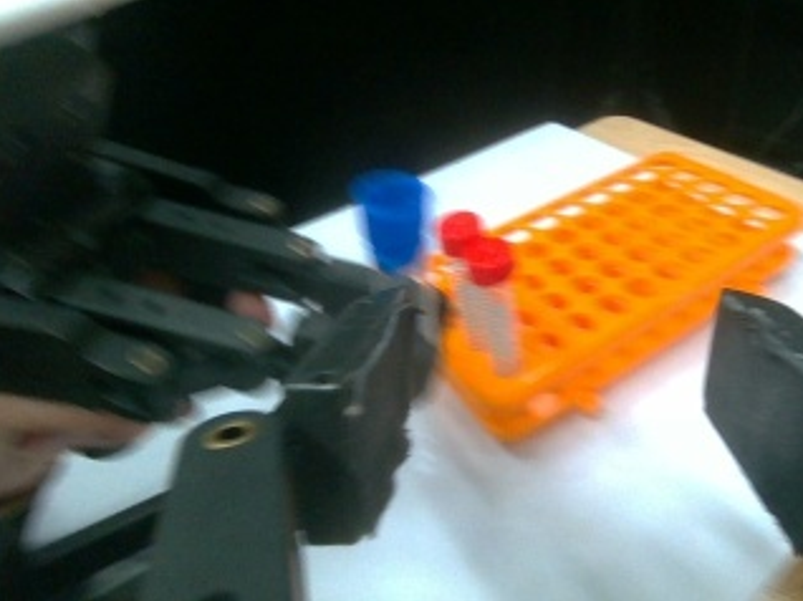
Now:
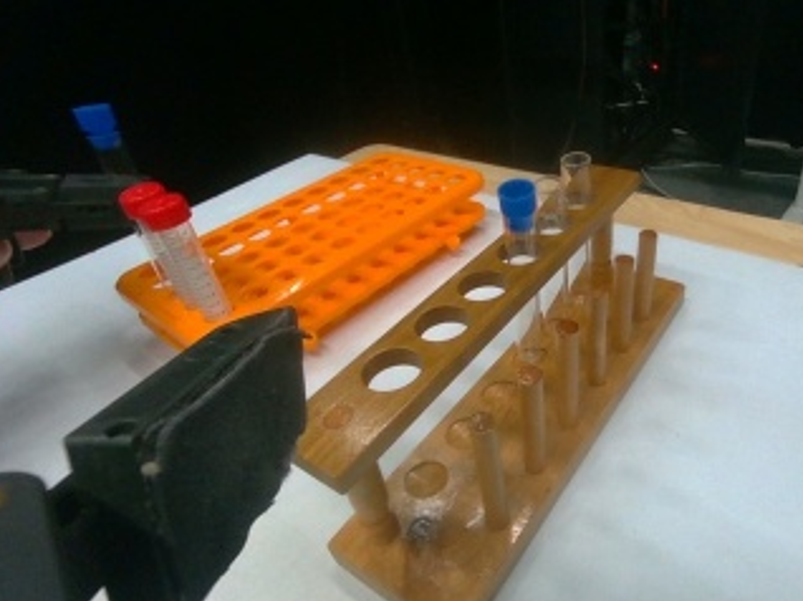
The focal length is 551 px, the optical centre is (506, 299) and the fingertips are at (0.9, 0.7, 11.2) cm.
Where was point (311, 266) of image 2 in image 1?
[612, 315]
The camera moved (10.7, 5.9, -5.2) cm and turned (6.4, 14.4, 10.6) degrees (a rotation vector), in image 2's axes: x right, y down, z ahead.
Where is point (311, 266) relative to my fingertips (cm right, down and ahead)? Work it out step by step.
Match in image 1: (612, 315)
Lens distortion: small
With the camera's turn undone = (612, 315) rotated by (-6.4, -14.4, -10.6) degrees = (480, 369)
Shift in x = 480 − 311 = 169 px
Pixels from centre = 480 − 506 = -26 px
Depth = (focal length × move right − pixels from centre × move ahead) ÷ shift = (551 × 10.7 − (-26) × (-5.2)) ÷ 169 = (5895.7 − 135.2) ÷ 169 = 5760.5 ÷ 169 = 34.1 cm
Right of the camera = (x − centre x) × depth ÷ focal length = (311 − 506) × 34.1 ÷ 551 = -12.1 cm
Down from the camera = (y − centre y) × depth ÷ focal length = (266 − 299) × 34.1 ÷ 551 = -2.0 cm
From the fingertips = (right, down, depth) − fingertips = (-12.1, -2.0, 34.1) − (0.9, 0.7, 11.2) = (-13.0, -2.7, 22.9) cm
Is that point where the fingertips would close? no
